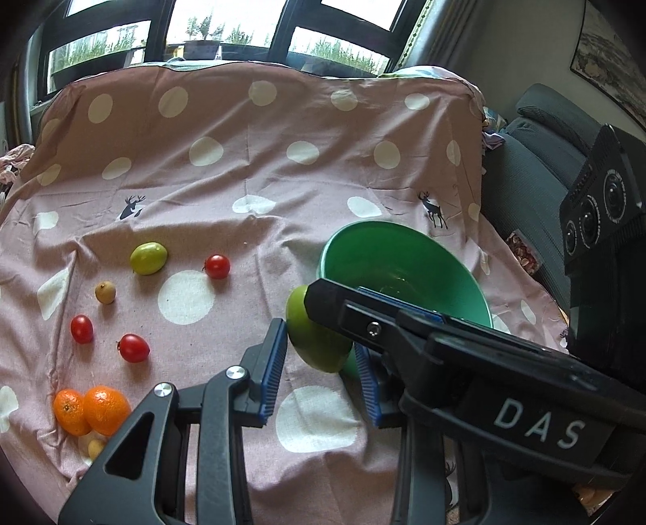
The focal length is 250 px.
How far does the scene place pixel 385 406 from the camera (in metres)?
0.067

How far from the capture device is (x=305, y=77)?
0.485 metres

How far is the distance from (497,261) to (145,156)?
2.807 ft

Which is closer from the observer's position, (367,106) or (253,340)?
(253,340)

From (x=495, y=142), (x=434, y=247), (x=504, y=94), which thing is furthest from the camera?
(x=504, y=94)

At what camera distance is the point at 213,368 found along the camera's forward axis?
0.200m

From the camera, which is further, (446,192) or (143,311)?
(446,192)

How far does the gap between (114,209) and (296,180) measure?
1.083ft

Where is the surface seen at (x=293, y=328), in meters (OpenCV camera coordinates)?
(-0.014, 0.030, 0.112)

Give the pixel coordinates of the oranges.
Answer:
(107, 410)

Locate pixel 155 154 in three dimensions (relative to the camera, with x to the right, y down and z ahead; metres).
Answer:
(-0.329, -0.215, 0.367)

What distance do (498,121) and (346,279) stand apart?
3.364ft

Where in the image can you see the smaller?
(70, 411)

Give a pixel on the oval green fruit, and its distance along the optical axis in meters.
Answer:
[149, 259], 0.226 meters

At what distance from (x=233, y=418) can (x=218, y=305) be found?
0.676 feet

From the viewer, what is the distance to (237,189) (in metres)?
0.384

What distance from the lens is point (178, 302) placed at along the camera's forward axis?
232 mm

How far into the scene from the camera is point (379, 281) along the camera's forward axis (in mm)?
322

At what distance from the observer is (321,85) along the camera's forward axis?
0.499 meters

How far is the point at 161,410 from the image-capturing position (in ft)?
0.177
